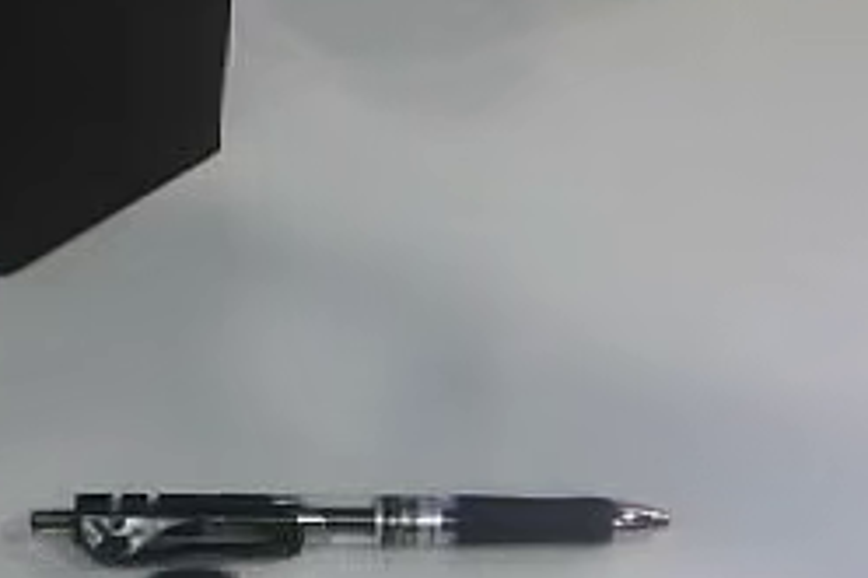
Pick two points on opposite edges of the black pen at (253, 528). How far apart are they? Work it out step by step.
Physical size ≈ 14.3 cm
Opposite edges: (33, 528), (656, 528)
Size in pixels = 656 - 33 = 623 px
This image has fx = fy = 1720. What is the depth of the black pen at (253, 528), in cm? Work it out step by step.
Depth = focal length × physical size / size in pixels = 1720 × 14.3 / 623 = 39.5 cm
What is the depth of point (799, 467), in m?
0.45
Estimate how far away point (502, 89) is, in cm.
51.2
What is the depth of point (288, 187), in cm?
46.6
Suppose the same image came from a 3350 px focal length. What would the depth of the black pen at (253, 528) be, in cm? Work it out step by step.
Depth = focal length × physical size / size in pixels = 3350 × 14.3 / 623 = 76.9 cm
